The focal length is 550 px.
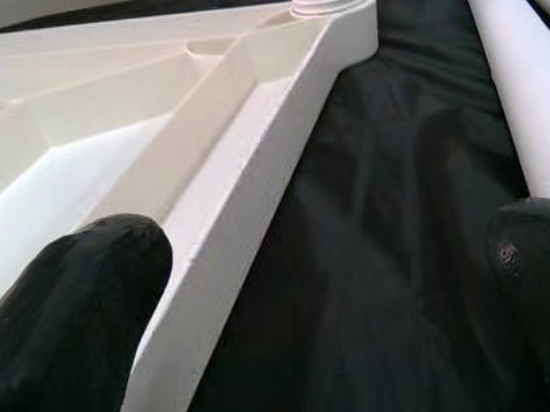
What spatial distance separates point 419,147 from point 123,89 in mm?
168

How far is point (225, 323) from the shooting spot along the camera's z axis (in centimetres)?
17.0

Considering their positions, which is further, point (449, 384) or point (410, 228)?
point (410, 228)

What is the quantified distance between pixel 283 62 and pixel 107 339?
0.260 metres

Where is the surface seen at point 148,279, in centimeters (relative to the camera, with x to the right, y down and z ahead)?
(-2.0, 1.2, 8.9)

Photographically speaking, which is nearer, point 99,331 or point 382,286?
point 99,331

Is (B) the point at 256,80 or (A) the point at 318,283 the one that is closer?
(A) the point at 318,283

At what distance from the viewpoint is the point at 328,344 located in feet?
0.514

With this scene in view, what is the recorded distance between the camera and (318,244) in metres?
0.196

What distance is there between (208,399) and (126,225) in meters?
0.077

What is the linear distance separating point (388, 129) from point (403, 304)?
0.374 ft

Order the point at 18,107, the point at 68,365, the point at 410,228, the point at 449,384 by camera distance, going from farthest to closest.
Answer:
the point at 18,107, the point at 410,228, the point at 449,384, the point at 68,365

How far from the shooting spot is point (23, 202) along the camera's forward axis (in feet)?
0.868

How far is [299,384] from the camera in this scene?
0.147m

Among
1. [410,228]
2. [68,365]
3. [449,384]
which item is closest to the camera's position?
[68,365]

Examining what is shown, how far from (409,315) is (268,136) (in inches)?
3.17

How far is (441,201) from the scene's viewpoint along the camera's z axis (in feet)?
0.654

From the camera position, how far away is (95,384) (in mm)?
72

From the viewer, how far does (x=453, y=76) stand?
0.287 m

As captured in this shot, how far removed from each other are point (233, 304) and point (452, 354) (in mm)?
68

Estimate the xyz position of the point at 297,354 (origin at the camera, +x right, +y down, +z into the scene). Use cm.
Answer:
(0.6, 4.2, 15.6)

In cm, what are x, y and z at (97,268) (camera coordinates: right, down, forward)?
(-2.4, 0.9, 7.6)

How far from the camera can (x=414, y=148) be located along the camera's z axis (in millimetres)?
234
